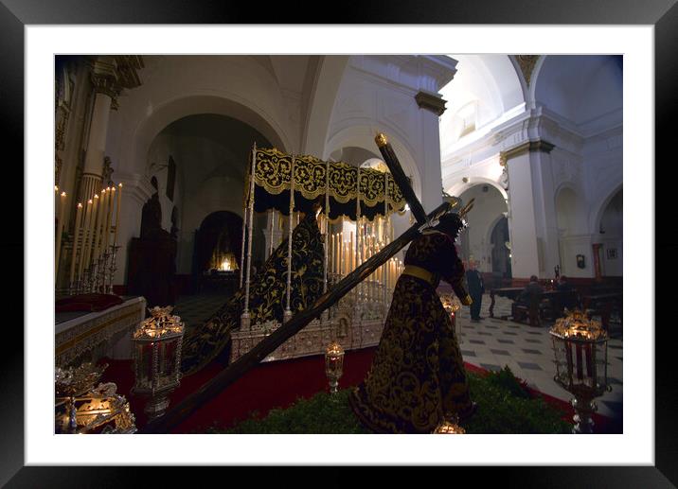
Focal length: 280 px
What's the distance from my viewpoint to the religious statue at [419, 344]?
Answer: About 176 cm.
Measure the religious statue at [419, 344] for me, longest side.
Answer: About 141 cm.
